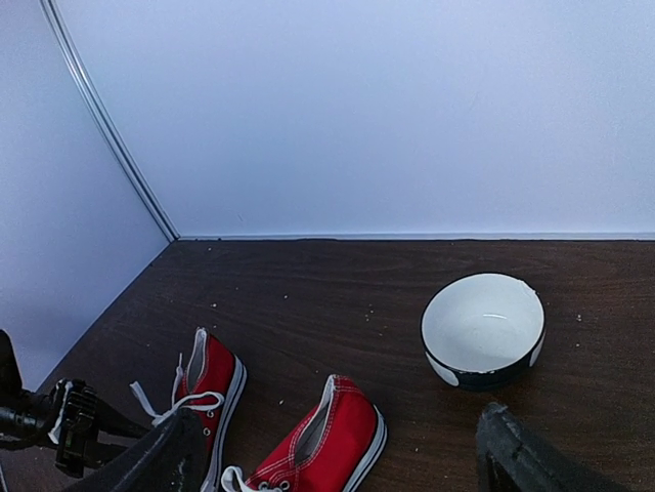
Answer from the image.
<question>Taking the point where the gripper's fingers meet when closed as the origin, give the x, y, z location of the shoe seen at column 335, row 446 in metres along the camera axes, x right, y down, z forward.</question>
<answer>0.000, 0.110, 0.159</answer>
